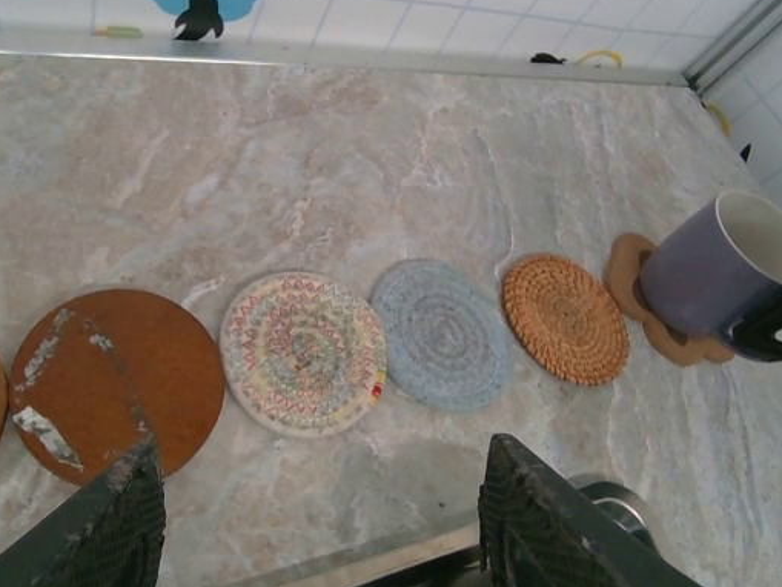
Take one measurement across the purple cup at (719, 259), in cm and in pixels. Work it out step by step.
Real size ≈ 7.6 cm
Edge pixels: (688, 220), (758, 307)
Size in the image = √((758 − 688)² + (307 − 220)²) = 112 px
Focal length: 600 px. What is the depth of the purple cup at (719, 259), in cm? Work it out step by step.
Depth = focal length × real size ÷ size in the image = 600 × 7.6 ÷ 112 = 40.7 cm
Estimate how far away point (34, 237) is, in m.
0.357
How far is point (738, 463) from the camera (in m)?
0.434
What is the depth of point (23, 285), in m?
0.340
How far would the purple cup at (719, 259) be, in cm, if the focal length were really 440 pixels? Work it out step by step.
Depth = focal length × real size ÷ size in the image = 440 × 7.6 ÷ 112 = 29.9 cm
